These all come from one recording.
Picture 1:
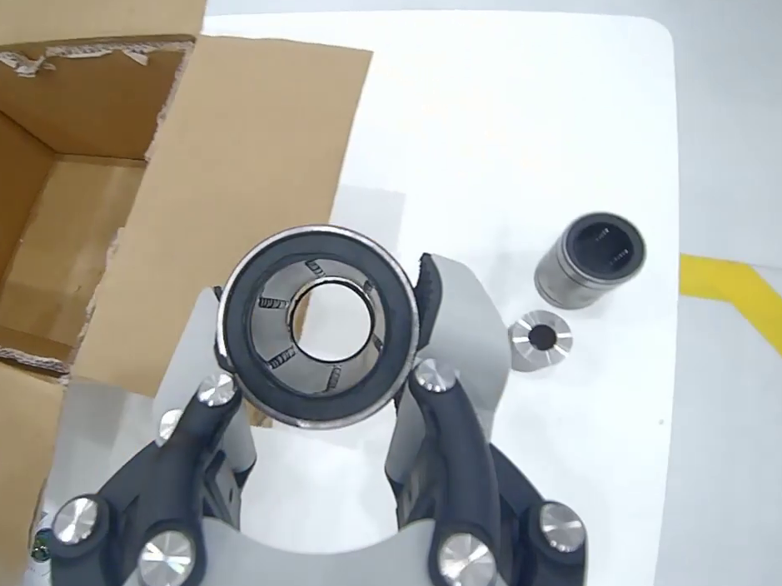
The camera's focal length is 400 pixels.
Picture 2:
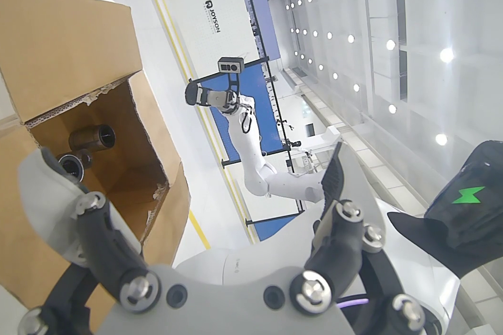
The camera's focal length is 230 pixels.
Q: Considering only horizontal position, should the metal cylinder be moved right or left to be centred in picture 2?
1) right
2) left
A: 1) right
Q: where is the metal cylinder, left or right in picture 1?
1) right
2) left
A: 1) right
